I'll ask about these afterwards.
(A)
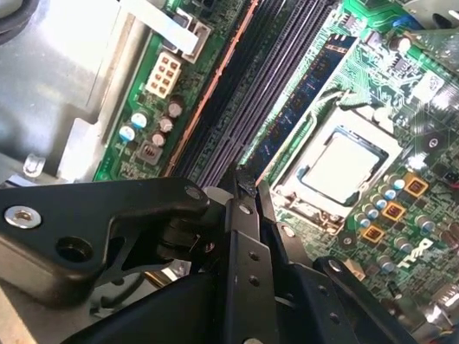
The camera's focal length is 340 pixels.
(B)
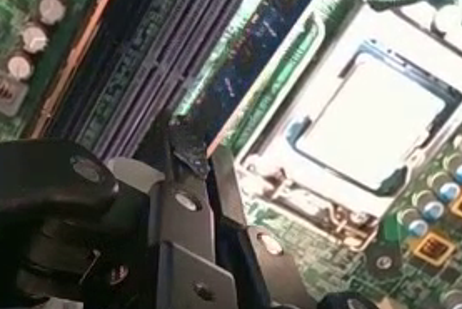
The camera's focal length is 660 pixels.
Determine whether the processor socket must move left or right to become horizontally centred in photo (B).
Left
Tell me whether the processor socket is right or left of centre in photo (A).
Right
